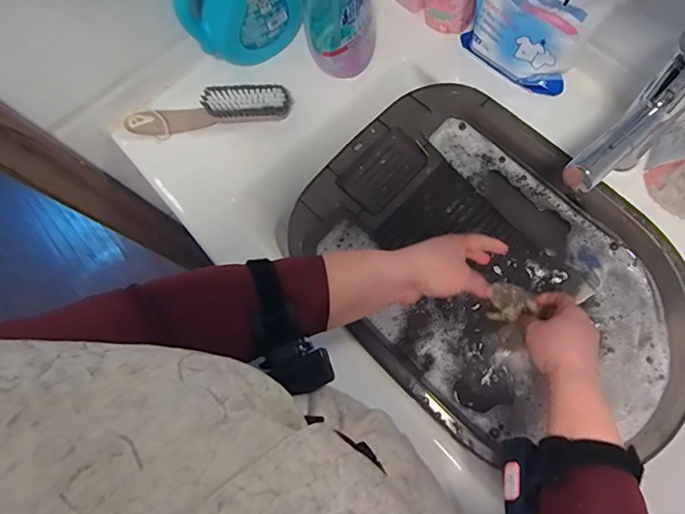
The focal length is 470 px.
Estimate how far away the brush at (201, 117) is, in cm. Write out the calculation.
Opposite edges: (122, 124), (291, 97)
Physical size across the line of sight ≈ 22.3 cm
Size in pixels = √((291 - 122)² + (124 - 97)²) = 171 px
Distance = focal length × physical size / size in pixels = 470 × 22.3 / 171 = 61.3 cm
